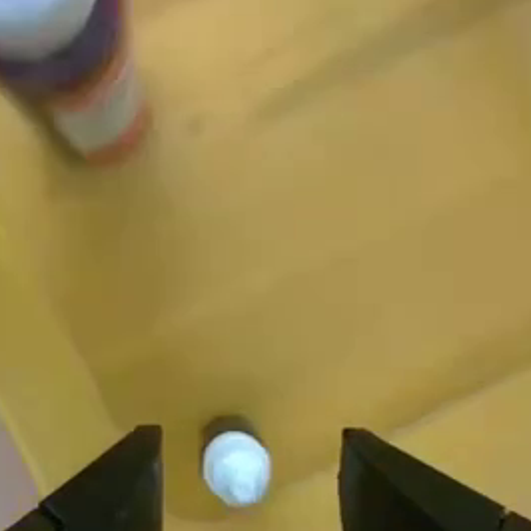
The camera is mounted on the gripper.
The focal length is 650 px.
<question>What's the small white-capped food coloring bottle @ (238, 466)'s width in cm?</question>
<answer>1.9 cm</answer>
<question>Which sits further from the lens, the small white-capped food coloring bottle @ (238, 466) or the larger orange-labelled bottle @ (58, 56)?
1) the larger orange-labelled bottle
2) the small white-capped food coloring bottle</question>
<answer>2) the small white-capped food coloring bottle</answer>
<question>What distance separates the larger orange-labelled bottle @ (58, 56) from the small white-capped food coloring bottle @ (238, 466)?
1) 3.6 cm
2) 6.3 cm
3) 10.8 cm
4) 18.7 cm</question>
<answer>3) 10.8 cm</answer>
